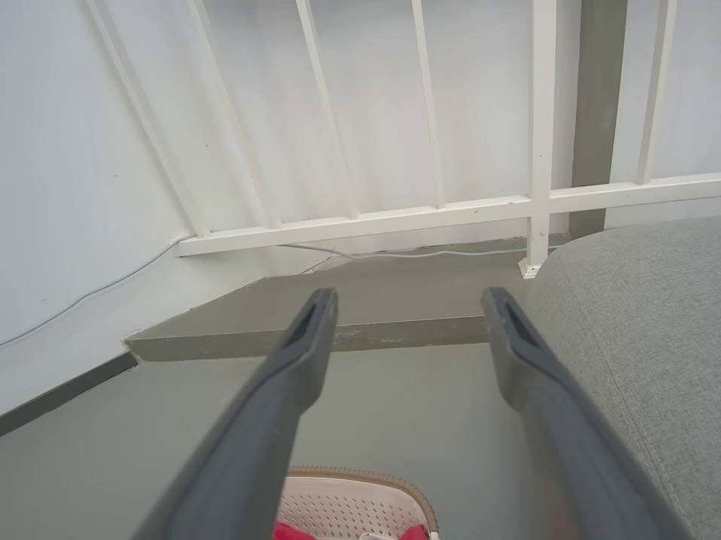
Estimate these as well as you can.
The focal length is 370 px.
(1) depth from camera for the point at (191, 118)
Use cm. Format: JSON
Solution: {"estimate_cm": 86.5}
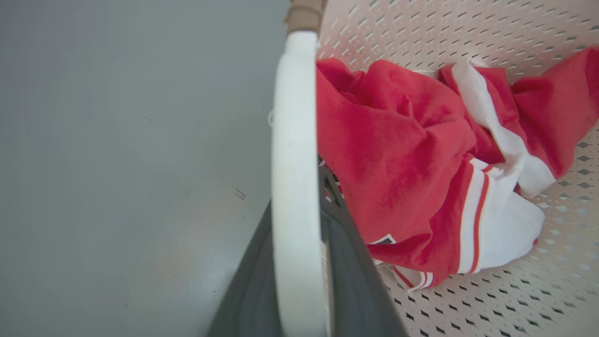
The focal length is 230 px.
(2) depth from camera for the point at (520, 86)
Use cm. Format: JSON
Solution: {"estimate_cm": 16.1}
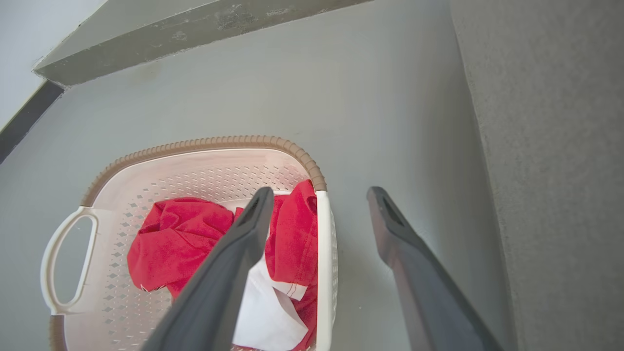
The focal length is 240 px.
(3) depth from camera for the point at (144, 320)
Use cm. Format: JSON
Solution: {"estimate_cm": 26.9}
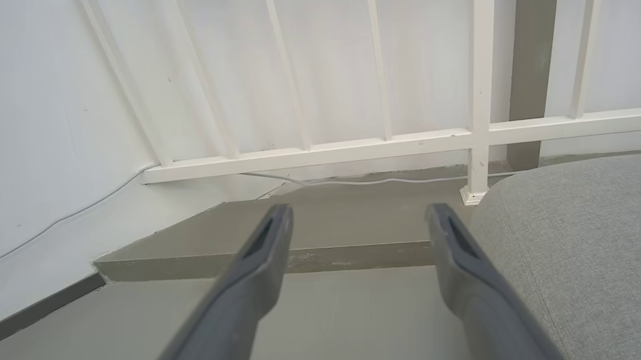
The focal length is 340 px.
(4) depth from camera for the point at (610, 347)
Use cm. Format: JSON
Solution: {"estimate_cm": 21.0}
